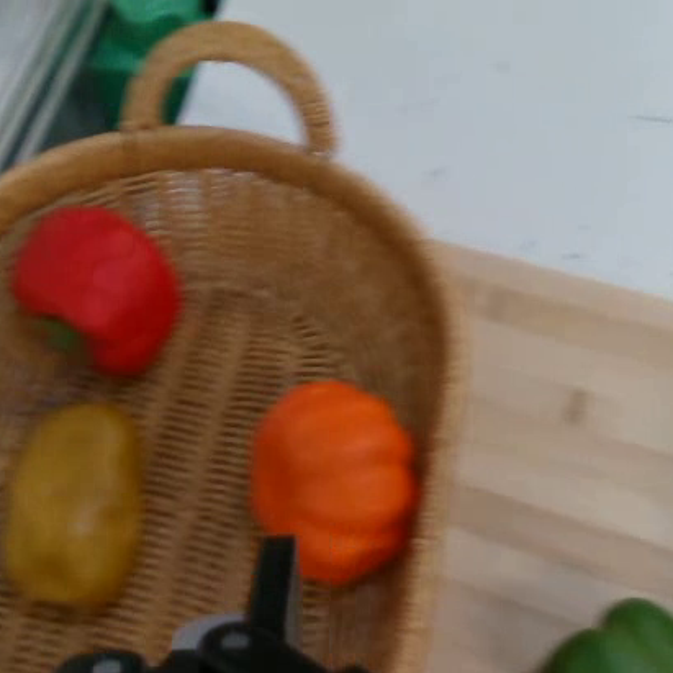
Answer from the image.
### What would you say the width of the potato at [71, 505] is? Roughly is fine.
Approx. 2 inches

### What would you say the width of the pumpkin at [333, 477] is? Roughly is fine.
Approx. 3 inches

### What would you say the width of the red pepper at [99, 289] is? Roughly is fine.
Approx. 3 inches

